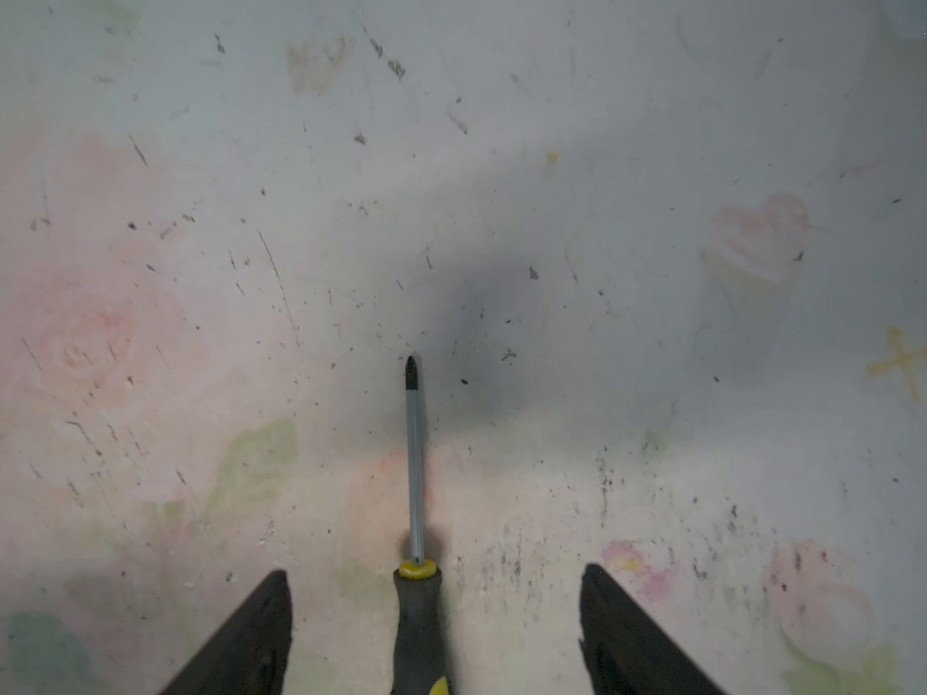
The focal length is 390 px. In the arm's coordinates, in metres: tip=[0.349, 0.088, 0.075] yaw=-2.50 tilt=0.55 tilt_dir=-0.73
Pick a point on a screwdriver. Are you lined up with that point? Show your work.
Screwdriver: at (418, 647)
Going straight down, the gripper lands at: (443, 505)
Gap right in the image ≈ -0.008 m
Gap up in the image ≈ -0.043 m
Image right, in the arm's axes = (cos(yaw), sin(yaw)) = (cos(-2.50), sin(-2.50)) = (-0.801, -0.598)
Image up, in the arm's axes = (-sin(yaw), cos(yaw)) = (0.598, -0.801)
Move = gap right * image right + gap up * image up = -0.008 * (-0.801, -0.598) + (-0.043) * (0.598, -0.801) = (-0.019, 0.039) m
Target = tip + move = (0.349, 0.088) + (-0.019, 0.039) = (0.330, 0.127) m
Distance to move = sqrt((-0.019)^2 + 0.039^2) = 0.043 m
Lined up (within 0.02 m)? 0.043 >= 0.02, so no
